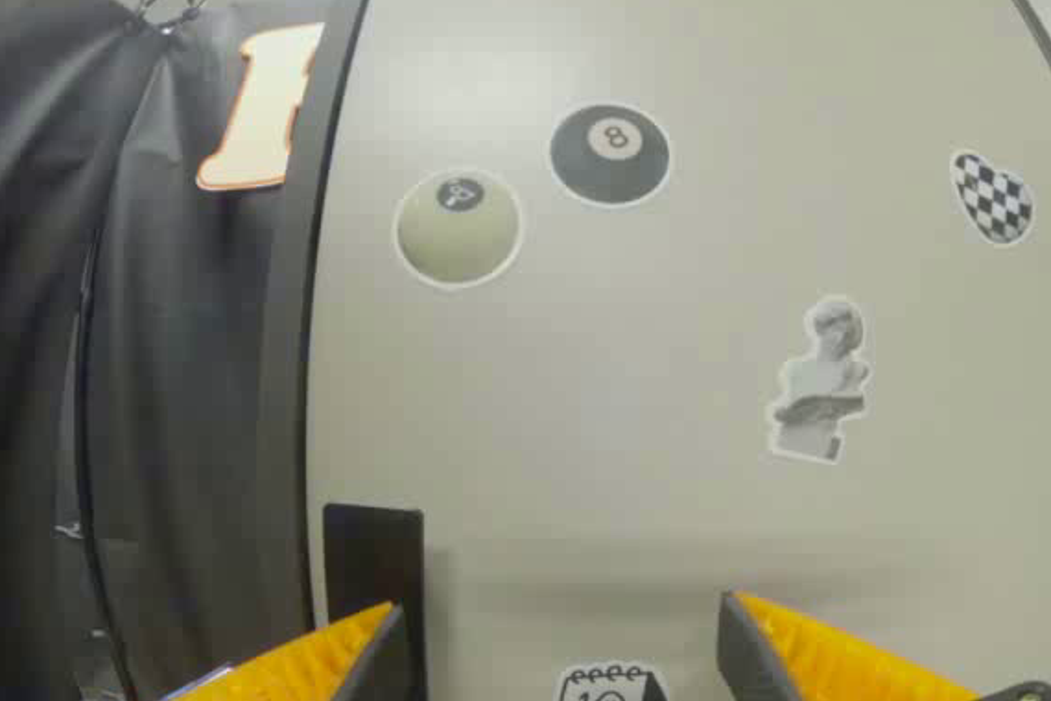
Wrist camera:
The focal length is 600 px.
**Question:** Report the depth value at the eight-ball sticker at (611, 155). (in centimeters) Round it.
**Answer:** Roughly 18 cm

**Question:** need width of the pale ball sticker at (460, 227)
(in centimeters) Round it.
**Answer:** Roughly 4 cm

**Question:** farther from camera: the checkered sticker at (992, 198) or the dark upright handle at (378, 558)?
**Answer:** The checkered sticker

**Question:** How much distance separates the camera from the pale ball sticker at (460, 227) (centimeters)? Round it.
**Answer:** Roughly 17 cm

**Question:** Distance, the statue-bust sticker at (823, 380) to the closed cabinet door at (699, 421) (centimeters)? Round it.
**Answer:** Roughly 4 cm

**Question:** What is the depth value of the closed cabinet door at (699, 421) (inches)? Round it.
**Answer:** Roughly 7 in

